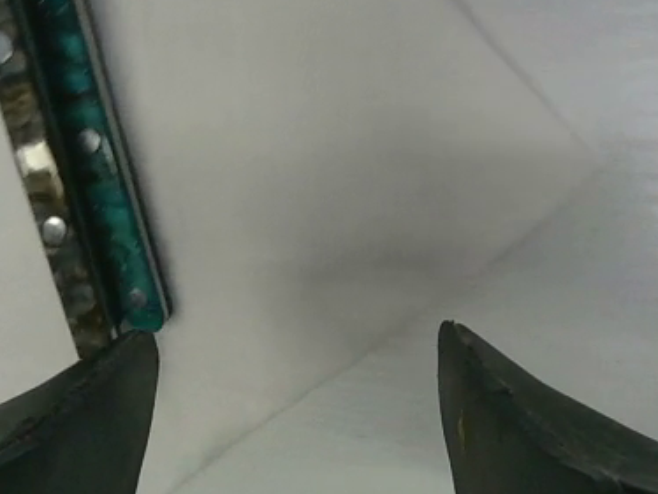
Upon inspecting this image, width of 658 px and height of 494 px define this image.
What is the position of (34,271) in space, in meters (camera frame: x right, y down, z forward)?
(-0.088, 0.007, 0.206)

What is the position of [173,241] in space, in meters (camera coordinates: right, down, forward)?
(-0.042, -0.001, 0.189)

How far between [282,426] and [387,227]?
73mm

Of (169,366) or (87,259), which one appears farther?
(169,366)

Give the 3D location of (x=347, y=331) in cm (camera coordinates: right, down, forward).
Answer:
(0.5, 2.3, 18.7)

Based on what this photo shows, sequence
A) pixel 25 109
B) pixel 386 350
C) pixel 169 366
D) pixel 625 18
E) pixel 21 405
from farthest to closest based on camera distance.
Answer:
pixel 169 366, pixel 386 350, pixel 25 109, pixel 625 18, pixel 21 405

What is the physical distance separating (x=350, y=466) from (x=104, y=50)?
13.4cm

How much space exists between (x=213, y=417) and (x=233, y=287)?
0.047 meters

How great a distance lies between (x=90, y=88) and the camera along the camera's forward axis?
168 millimetres

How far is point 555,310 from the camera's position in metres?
0.170

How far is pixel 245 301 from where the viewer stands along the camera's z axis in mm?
191

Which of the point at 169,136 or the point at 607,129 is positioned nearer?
the point at 607,129

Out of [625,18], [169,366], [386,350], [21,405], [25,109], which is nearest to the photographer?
[21,405]

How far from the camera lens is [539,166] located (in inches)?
6.19

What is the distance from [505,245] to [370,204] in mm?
34

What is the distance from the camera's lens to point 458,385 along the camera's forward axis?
0.128m

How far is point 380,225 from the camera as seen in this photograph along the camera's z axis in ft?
0.566

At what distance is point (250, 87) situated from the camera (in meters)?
0.166

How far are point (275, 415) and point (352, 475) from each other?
0.030 meters

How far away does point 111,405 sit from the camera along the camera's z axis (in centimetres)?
11.5

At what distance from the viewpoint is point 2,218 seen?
20.1 cm

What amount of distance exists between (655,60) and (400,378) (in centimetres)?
9.9

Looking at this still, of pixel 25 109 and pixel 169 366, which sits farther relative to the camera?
pixel 169 366
